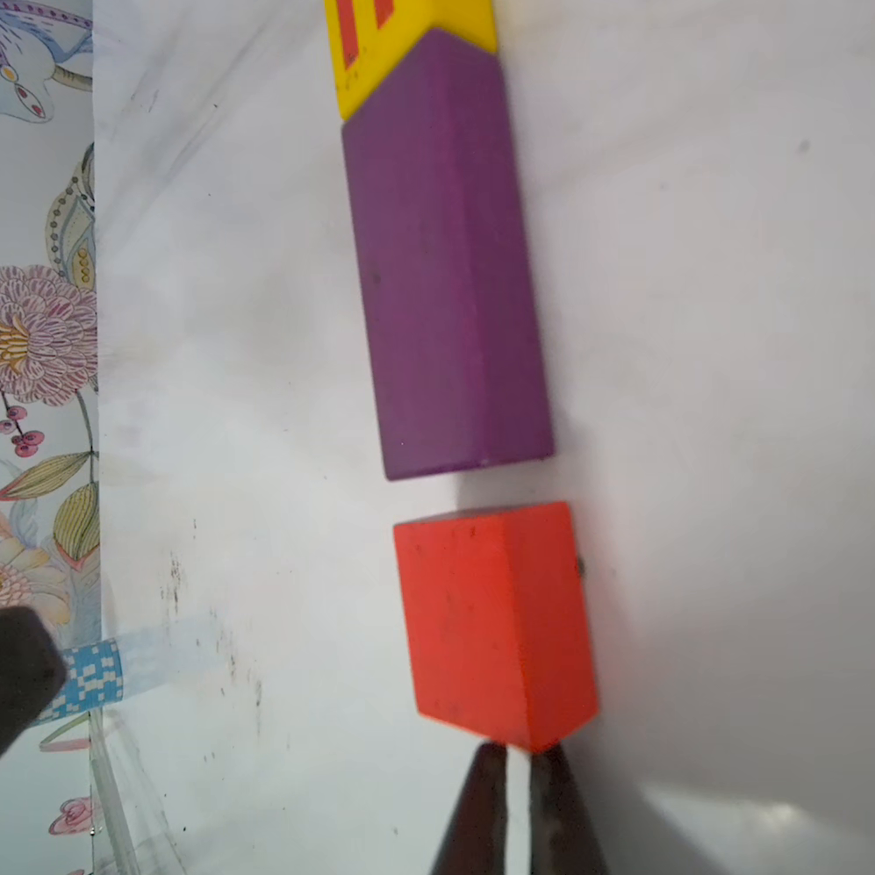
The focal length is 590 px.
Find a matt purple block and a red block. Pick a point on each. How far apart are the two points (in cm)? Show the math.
Matt purple block: pixel (431, 156), depth ≈ 8.3 cm
Red block: pixel (490, 566), depth ≈ 7.9 cm
Gap in the image plane ≈ 5.3 cm
Depth gap = 8.3 − 7.9 = 0.4 cm
Straight-line distance = √(gap in the image plane² + depth gap²) = √(5.3² + 0.4²) = 5.3 cm
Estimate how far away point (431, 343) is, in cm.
8.6
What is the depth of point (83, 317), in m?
0.404
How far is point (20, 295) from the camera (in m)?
0.378
